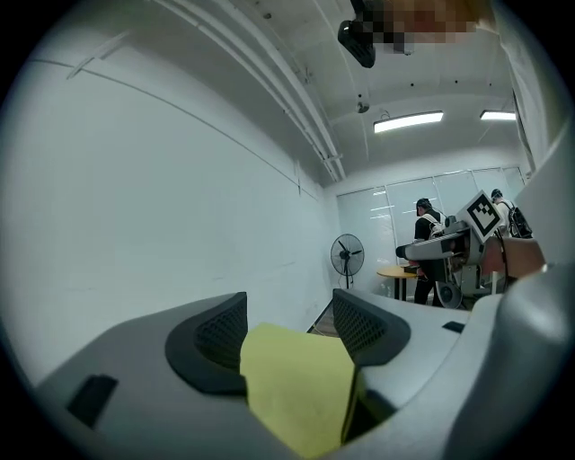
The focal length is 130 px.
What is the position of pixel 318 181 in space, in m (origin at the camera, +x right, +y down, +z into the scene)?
(0.640, -1.023, 2.815)

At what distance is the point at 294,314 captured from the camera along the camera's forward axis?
1.316 meters

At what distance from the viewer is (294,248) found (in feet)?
5.017

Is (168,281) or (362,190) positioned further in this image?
(362,190)

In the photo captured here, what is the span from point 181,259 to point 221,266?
240mm

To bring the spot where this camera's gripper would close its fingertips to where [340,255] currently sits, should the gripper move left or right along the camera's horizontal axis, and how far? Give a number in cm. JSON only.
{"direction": "right", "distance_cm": 92.9}

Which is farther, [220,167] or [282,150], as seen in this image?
[282,150]

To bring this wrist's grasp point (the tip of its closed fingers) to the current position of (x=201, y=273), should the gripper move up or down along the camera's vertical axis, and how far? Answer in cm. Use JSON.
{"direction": "down", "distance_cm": 19.5}

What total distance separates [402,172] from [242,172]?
9.663ft

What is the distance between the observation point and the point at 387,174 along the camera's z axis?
2288 mm

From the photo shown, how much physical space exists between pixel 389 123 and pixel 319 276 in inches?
98.46

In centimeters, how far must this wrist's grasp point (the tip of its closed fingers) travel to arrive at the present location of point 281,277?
121.0

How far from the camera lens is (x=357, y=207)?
8.472ft

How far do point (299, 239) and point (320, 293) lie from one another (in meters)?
1.024

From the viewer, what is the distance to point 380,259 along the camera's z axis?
7.443 feet

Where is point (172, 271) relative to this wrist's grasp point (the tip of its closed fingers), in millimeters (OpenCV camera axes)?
(-563, 157, 406)

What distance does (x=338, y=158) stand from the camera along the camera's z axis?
2.083 meters

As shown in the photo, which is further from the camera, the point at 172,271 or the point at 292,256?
the point at 292,256

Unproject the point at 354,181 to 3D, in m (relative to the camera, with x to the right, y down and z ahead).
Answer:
(1.393, -1.003, 2.639)

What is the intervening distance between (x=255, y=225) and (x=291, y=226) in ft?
1.847

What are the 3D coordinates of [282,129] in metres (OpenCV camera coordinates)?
(-0.096, -1.483, 1.779)

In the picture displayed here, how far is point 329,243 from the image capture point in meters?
2.739

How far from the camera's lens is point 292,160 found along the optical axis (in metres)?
1.867

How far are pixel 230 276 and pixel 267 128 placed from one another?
167.6 centimetres

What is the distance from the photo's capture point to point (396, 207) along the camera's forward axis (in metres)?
2.186

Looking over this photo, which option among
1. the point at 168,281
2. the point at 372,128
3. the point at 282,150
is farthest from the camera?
the point at 372,128

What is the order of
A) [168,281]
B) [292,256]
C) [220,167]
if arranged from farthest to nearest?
1. [292,256]
2. [220,167]
3. [168,281]
